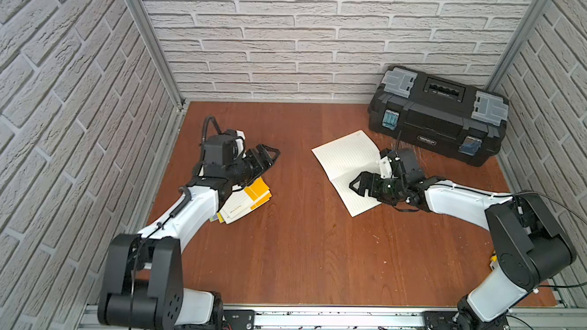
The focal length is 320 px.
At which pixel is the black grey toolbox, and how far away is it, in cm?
(468, 123), 94.4 cm
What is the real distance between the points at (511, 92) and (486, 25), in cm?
25.0
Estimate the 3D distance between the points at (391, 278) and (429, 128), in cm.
45.9
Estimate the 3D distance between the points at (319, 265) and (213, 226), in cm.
31.9
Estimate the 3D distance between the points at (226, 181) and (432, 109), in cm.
65.0
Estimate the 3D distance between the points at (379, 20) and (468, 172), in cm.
57.2
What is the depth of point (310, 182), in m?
1.012
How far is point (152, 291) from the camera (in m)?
0.425
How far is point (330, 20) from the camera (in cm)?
101.5
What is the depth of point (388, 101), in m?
1.010
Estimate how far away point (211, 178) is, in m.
0.701
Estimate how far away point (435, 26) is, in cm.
102.7
